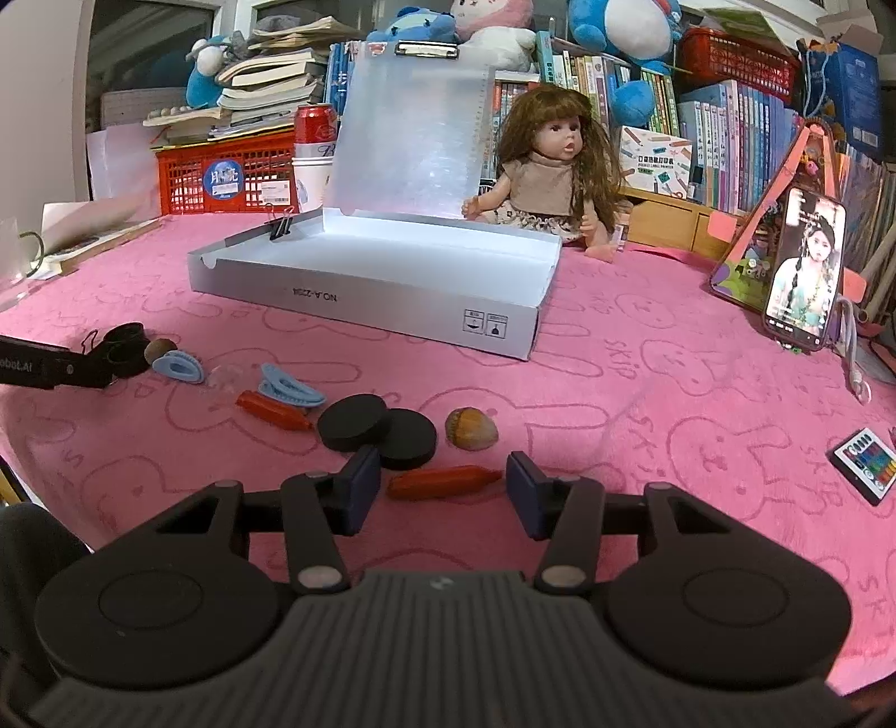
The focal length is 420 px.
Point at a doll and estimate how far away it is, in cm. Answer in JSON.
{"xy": [558, 185], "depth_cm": 50.3}
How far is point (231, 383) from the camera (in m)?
0.213
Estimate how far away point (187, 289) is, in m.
0.331
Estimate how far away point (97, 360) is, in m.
0.201
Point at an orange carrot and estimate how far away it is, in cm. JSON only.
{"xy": [287, 418], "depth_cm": 18.2}
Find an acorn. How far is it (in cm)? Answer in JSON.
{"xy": [471, 430], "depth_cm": 17.9}
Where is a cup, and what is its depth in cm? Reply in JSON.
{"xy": [312, 170], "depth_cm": 55.6}
